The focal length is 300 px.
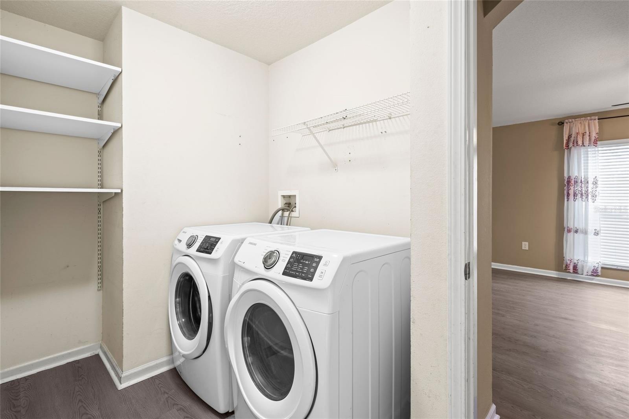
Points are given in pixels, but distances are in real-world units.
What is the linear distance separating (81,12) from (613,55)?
156 inches

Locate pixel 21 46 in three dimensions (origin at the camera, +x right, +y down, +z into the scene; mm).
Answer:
(-1492, -833, 1530)

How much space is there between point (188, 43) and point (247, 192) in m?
1.16

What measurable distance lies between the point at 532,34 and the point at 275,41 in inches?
73.7

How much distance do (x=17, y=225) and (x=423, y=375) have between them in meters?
2.52

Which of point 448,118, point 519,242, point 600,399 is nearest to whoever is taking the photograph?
point 448,118

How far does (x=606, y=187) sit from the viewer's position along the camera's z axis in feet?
13.3

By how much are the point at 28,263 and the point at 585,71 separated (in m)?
4.75

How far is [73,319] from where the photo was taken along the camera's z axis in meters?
2.14

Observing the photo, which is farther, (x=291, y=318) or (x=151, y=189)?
(x=151, y=189)

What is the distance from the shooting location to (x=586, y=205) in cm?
411

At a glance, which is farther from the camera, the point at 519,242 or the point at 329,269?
the point at 519,242

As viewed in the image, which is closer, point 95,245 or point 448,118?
point 448,118

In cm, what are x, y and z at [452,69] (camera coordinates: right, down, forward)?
(47, -48, 102)

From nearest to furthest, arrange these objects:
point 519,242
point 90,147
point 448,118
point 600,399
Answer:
point 448,118 → point 600,399 → point 90,147 → point 519,242

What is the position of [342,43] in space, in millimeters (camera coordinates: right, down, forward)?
(193, -1141, 2066)

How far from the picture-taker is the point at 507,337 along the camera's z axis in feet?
8.15

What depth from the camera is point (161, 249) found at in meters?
2.02

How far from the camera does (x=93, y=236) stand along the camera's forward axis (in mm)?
2221

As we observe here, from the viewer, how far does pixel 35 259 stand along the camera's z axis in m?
2.01

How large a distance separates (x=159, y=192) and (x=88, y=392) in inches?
49.4

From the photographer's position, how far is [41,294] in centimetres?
204

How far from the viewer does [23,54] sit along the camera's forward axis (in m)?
1.63
